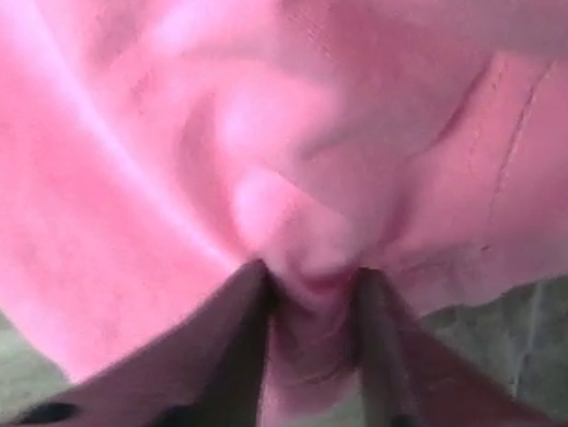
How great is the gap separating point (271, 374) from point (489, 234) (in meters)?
0.052

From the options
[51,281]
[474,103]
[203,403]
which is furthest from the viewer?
[51,281]

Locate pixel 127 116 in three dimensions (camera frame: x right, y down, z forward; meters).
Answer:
(-0.029, -0.018, 0.138)

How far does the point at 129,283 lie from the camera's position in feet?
0.509

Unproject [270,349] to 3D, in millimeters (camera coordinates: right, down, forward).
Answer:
(-3, 27, 145)

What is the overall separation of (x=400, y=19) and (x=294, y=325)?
0.203 feet

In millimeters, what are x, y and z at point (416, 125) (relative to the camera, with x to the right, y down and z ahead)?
(24, -16, 128)

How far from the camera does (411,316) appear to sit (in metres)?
0.114

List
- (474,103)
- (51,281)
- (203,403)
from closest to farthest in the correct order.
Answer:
(203,403), (474,103), (51,281)

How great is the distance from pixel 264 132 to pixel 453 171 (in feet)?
0.119

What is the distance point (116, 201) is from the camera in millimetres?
151

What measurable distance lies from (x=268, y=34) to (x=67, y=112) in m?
0.050

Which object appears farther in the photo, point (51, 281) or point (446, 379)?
point (51, 281)

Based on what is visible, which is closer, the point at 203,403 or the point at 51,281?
the point at 203,403

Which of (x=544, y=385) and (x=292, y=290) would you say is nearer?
(x=292, y=290)

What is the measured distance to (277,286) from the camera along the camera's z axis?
14.1 centimetres

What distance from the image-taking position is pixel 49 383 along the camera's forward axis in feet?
0.655

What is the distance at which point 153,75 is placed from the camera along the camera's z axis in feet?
0.436

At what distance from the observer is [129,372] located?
92 mm

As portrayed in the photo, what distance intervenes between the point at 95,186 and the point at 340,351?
0.060 m

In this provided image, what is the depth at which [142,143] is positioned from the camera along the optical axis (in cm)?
14.0

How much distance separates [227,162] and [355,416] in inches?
3.02

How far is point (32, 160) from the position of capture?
15.3cm
